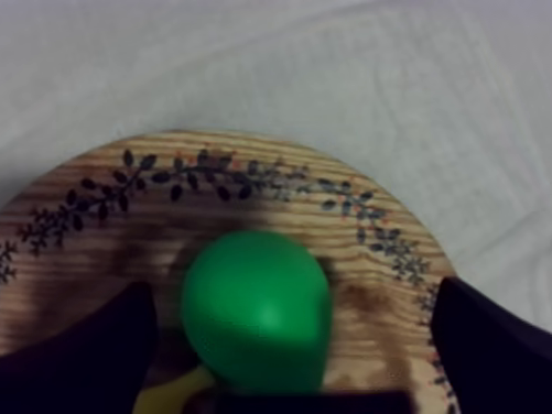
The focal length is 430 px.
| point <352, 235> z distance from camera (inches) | 8.9 |
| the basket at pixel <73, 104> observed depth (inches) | not in view |
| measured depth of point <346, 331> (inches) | 8.7 |
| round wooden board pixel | <60, 220> |
